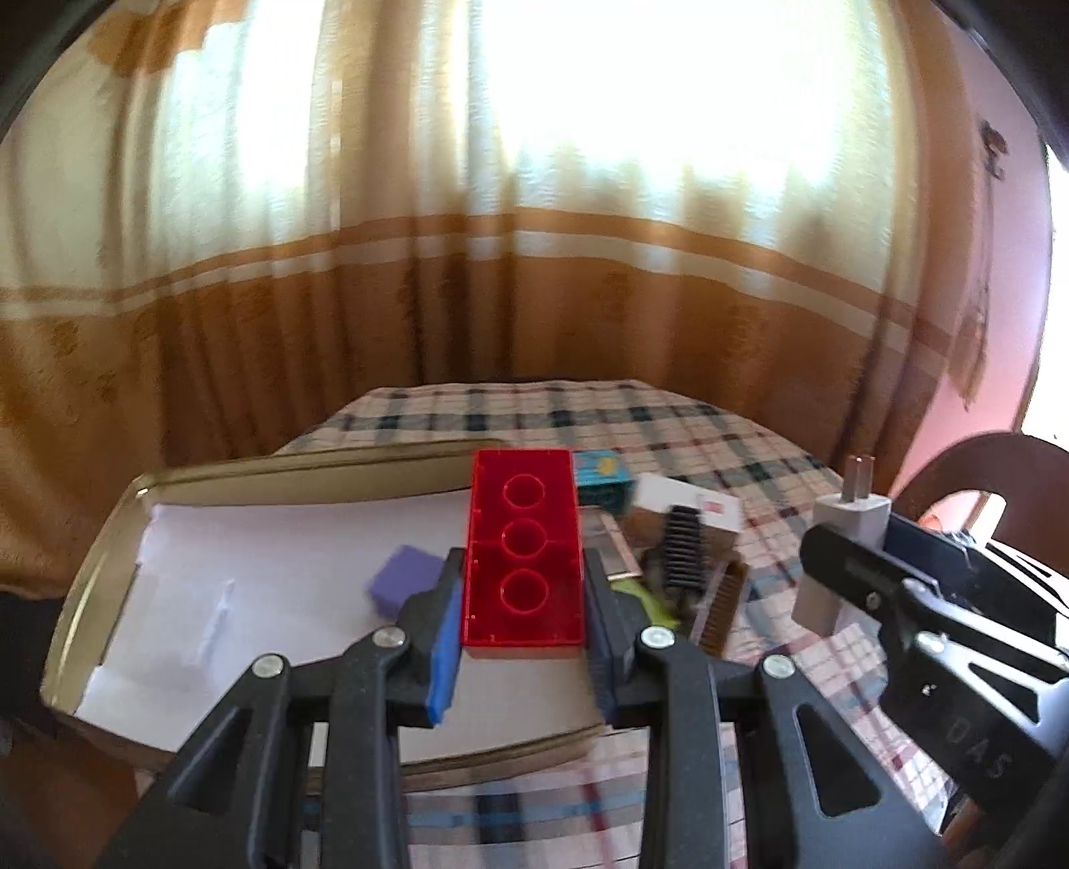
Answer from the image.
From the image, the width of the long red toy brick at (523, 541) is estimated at 3.1 cm.
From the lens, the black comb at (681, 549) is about 20.4 cm away.
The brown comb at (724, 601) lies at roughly 20.7 cm from the camera.
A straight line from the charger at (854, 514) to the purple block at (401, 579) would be 20.2 cm long.
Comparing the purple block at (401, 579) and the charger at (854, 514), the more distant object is the purple block.
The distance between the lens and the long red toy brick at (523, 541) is 11.4 cm.
